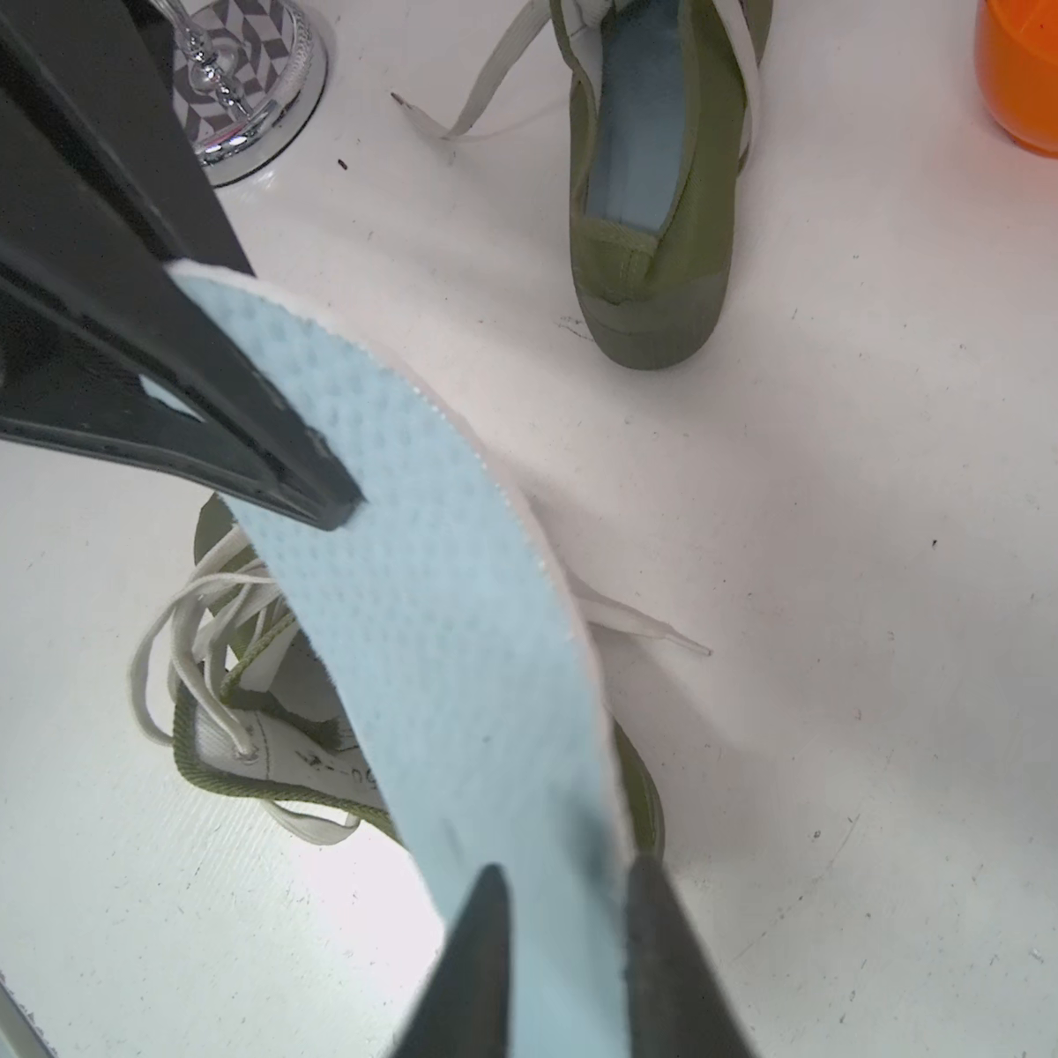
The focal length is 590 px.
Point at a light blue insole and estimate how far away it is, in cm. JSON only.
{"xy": [642, 100], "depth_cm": 26.2}
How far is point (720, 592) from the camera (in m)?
0.250
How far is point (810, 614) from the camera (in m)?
0.240
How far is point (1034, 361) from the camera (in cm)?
24.5
